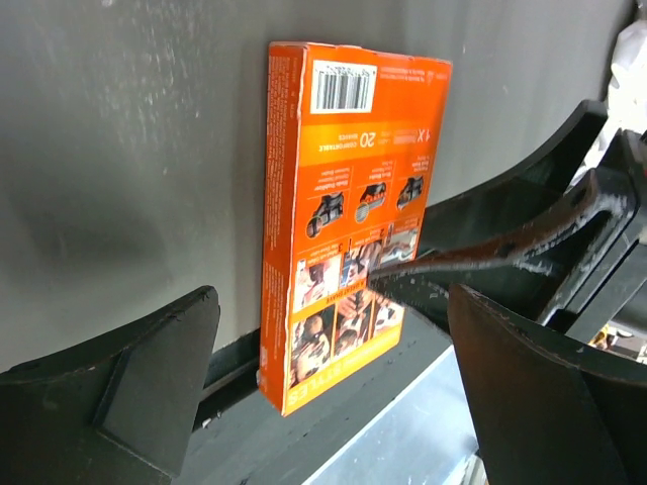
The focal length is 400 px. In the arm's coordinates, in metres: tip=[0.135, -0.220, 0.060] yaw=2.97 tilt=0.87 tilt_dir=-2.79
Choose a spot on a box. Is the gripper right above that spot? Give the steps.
Box: pixel (356, 113)
Where the gripper would land: (280, 265)
Gap right in the image ~ 0.038 m
Gap up in the image ~ 0.058 m
Image right, in the arm's axes = (cos(yaw), sin(yaw)) = (cos(2.97), sin(2.97)) = (-0.985, 0.171)
Image up, in the arm's axes = (-sin(yaw), cos(yaw)) = (-0.171, -0.985)
Move = gap right * image right + gap up * image up = 0.038 * (-0.985, 0.171) + 0.058 * (-0.171, -0.985) = (-0.047, -0.051) m
Target = tip + move = (0.135, -0.220) + (-0.047, -0.051) = (0.088, -0.271) m
Distance to move = sqrt((-0.047)**2 + (-0.051)**2) = 0.069 m
Lined up (within 0.02 m)? 0.069 >= 0.02, so no
